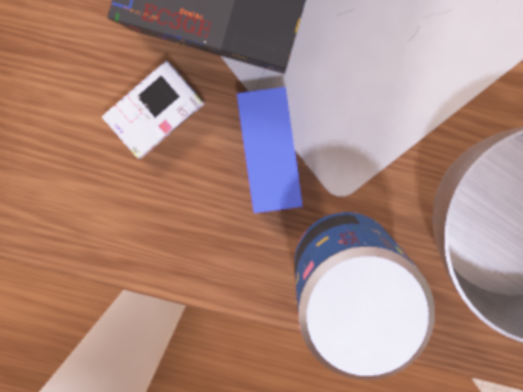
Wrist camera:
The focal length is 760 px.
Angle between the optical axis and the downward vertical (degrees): 7
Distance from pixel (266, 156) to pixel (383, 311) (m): 0.135
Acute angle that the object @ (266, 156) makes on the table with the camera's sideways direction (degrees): 82
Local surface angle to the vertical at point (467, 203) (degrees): 90
